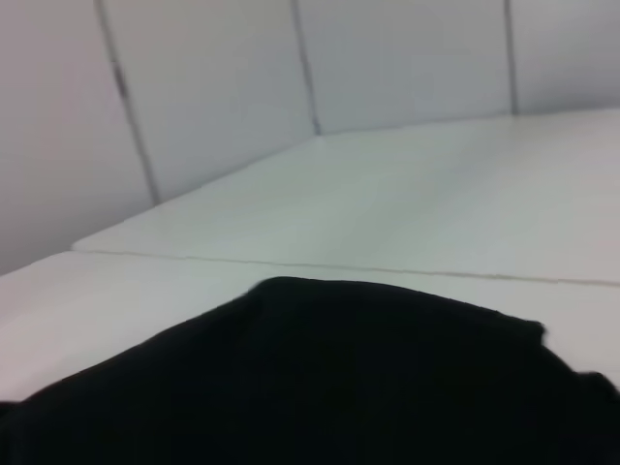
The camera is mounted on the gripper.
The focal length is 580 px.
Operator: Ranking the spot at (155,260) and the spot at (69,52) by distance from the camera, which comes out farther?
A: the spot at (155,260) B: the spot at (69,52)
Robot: B: the spot at (69,52)
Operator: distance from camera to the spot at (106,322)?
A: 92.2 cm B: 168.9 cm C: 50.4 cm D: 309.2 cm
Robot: C: 50.4 cm
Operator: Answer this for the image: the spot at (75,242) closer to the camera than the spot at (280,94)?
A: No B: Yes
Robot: B: Yes
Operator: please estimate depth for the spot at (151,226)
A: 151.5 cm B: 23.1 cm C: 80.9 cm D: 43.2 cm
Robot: C: 80.9 cm
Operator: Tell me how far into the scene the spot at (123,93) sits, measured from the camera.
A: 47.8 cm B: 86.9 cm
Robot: B: 86.9 cm
